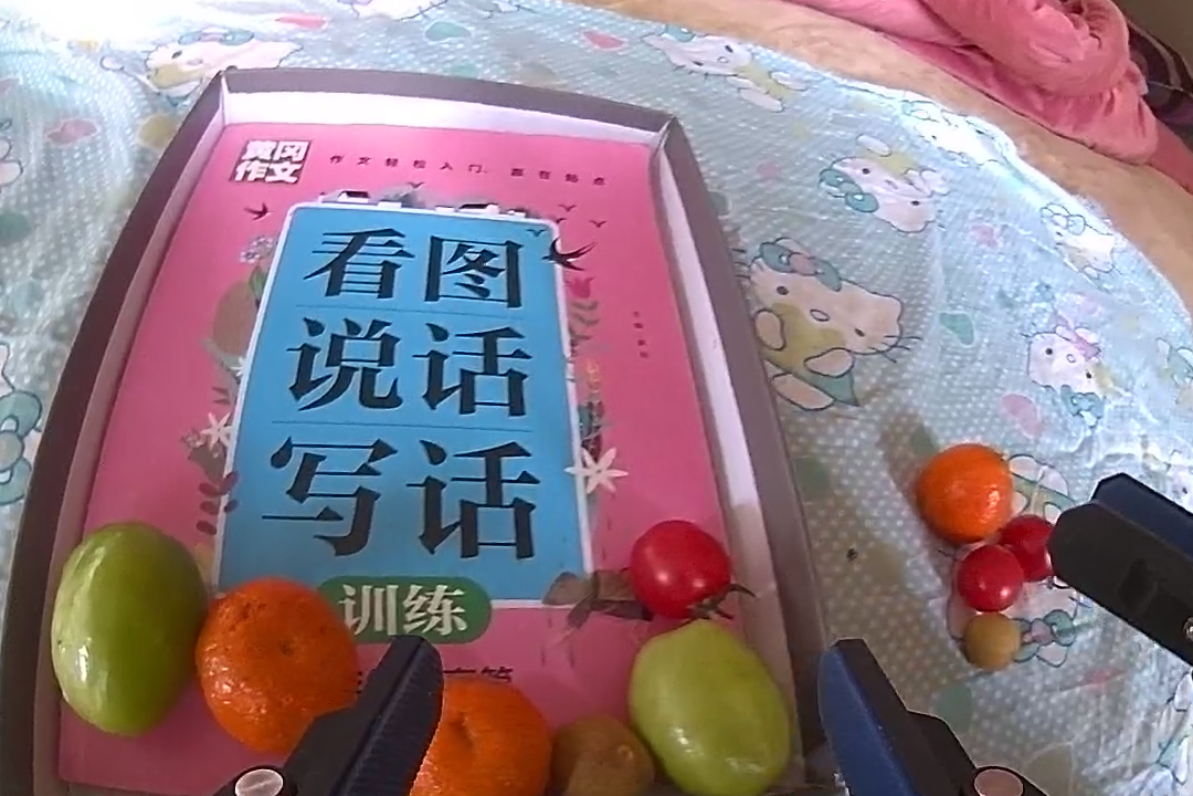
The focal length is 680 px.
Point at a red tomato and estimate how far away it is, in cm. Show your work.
Position in the image: (677, 568)
Endpoints: (639, 603), (715, 538)
Apparent size = sqrt((715 - 639)**2 + (603 - 538)**2) = 100 px
True size ~ 2.9 cm
Distance from the camera = focal length * true size / apparent size = 680 * 2.9 / 100 = 19.7 cm
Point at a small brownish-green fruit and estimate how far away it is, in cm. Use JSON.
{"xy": [602, 760], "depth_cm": 15.6}
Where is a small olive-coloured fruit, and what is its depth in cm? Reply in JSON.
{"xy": [991, 637], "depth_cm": 24.1}
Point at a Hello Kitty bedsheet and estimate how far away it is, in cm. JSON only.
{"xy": [982, 244], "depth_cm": 42.3}
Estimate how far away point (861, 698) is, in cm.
9.7
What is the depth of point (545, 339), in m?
0.244
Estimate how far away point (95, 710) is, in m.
0.113
